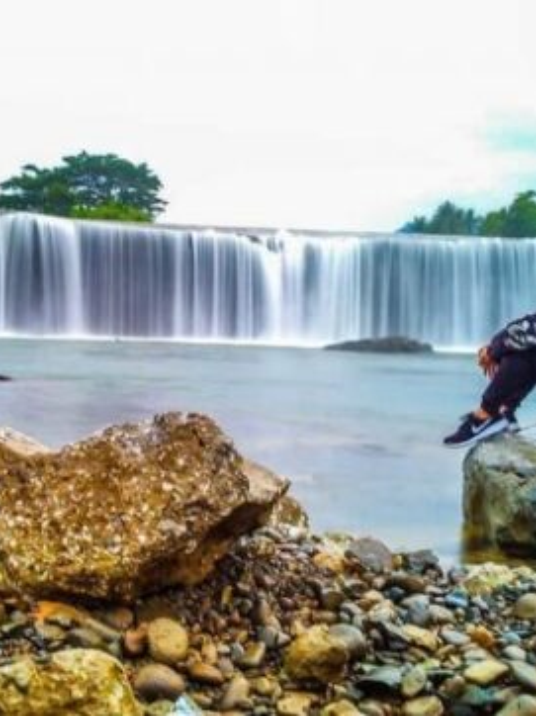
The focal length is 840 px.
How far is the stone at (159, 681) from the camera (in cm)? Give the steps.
Opposite edges: (132, 682), (185, 682)
Actual span ~ 13.6 cm
Apparent span = 185 - 132 = 53 px
Depth = focal length * actual span / apparent span = 840 * 13.6 / 53 = 215.5 cm
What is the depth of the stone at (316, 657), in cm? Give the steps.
Opposite edges: (284, 654), (350, 654)
Actual span ~ 17.5 cm
Apparent span = 350 - 284 = 66 px
Depth = focal length * actual span / apparent span = 840 * 17.5 / 66 = 222.7 cm
